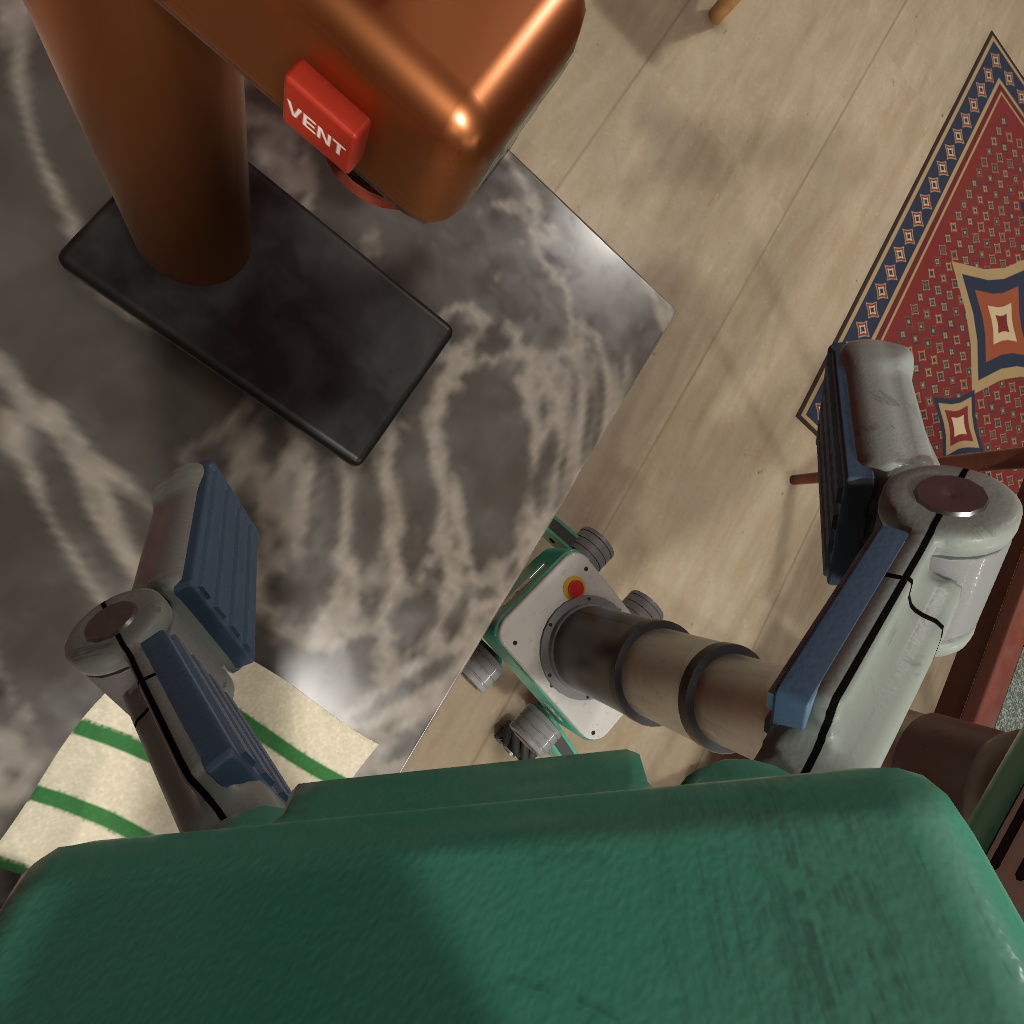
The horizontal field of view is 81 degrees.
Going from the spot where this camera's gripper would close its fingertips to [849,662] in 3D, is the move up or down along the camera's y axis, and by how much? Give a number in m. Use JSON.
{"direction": "down", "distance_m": 0.028}

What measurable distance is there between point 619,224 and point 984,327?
5.245 feet

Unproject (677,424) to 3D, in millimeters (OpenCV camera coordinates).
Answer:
(475, -251, 1728)

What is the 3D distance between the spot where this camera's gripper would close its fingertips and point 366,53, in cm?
12.1

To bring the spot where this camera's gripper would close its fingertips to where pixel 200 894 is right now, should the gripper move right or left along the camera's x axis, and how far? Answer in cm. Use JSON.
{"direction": "left", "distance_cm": 2.2}

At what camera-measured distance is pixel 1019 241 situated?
2.367m

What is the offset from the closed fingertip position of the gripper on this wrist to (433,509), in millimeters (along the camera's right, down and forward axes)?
(-68, 10, 401)

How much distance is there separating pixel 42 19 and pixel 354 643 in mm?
403

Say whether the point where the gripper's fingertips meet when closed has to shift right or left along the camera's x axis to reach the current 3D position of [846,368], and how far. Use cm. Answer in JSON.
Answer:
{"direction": "right", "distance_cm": 5.8}

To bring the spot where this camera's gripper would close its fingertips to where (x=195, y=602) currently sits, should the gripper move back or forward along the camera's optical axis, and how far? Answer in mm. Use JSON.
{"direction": "back", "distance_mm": 27}

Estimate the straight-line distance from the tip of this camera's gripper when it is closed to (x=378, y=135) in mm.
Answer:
119

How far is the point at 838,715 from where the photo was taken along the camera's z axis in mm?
61

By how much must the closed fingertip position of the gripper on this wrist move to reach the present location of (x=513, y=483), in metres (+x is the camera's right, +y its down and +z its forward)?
(0.002, -0.014, 0.430)

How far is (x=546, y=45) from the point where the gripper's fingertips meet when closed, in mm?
136

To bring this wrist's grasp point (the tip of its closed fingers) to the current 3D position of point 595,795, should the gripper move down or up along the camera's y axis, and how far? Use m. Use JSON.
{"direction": "down", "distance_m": 0.033}

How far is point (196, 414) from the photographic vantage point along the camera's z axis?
460 mm

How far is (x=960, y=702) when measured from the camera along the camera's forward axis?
1.120 meters

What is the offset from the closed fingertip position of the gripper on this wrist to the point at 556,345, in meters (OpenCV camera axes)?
(0.043, -0.147, 0.451)

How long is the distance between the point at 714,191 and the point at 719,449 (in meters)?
0.775

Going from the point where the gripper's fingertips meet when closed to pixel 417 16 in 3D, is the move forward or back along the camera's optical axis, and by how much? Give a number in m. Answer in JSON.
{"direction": "forward", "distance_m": 0.034}
